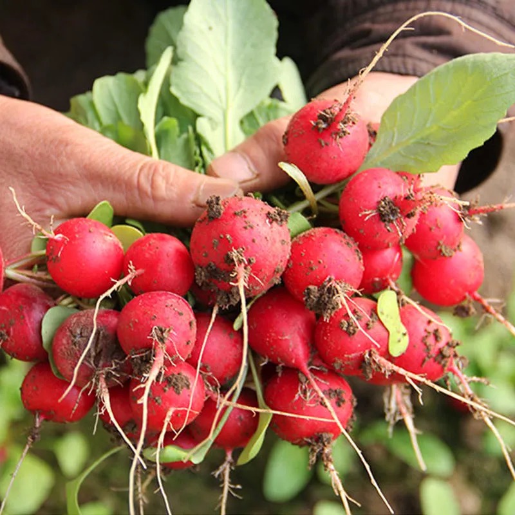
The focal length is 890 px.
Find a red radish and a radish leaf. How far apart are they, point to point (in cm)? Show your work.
Red radish: at (240, 246), depth ≈ 29.0 cm
Radish leaf: at (153, 99), depth ≈ 37.3 cm
Offset across the image ≈ 7.4 cm
Depth offset = 37.3 - 29.0 = 8.3 cm
Straight-line distance = sqrt(offset across the image^2 + depth offset^2) = sqrt(7.4^2 + 8.3^2) = 11.1 cm
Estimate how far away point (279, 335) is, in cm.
30.7
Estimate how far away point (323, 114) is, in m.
0.312
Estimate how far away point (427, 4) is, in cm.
39.6
